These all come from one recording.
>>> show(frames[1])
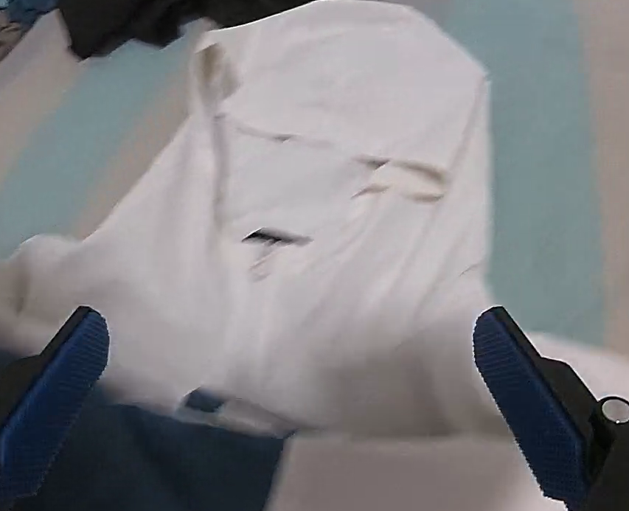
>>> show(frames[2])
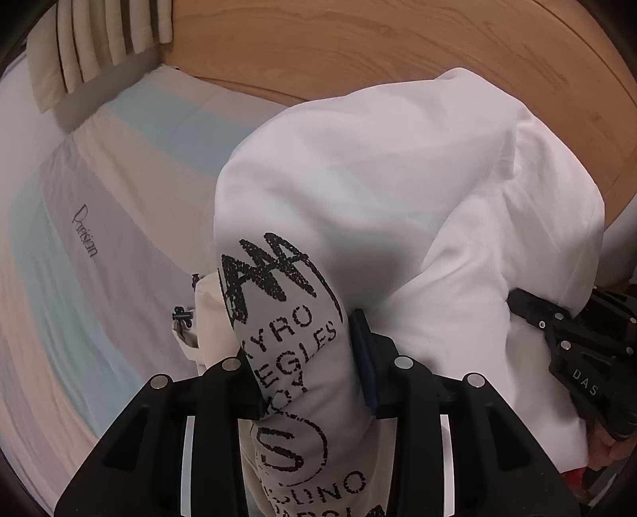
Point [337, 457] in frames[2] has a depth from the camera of 0.07 m.
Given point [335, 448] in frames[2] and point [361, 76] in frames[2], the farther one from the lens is point [361, 76] in frames[2].
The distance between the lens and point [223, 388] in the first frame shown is 0.28 m.
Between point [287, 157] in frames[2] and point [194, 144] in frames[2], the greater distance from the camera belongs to point [194, 144] in frames[2].
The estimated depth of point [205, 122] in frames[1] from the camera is 0.36 m.
